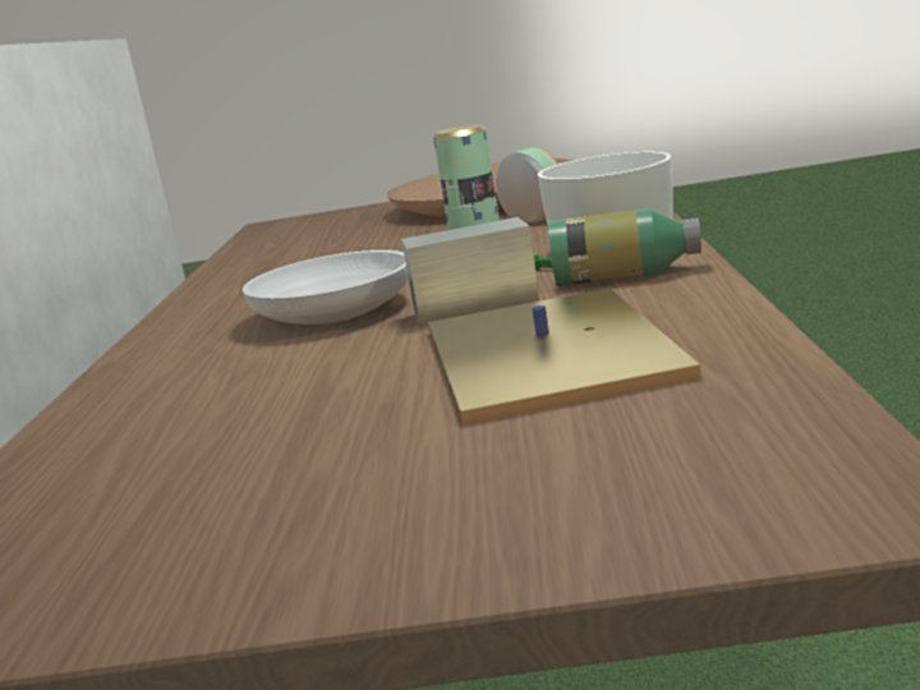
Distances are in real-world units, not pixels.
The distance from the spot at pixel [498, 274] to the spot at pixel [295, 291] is 23 centimeters.
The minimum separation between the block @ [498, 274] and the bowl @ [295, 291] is 1 centimeter.
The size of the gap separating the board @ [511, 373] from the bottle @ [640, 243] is 4 centimeters.
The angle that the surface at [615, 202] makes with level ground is 87°.
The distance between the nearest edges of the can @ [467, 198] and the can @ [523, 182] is 10 centimeters.
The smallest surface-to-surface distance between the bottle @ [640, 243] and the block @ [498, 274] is 2 centimeters.
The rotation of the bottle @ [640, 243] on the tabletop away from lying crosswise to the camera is 8°.
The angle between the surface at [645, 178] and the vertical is 1°.
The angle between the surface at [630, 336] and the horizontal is 0°.
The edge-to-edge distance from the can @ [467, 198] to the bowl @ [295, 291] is 9 centimeters.
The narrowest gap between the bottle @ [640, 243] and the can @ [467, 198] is 12 centimeters.
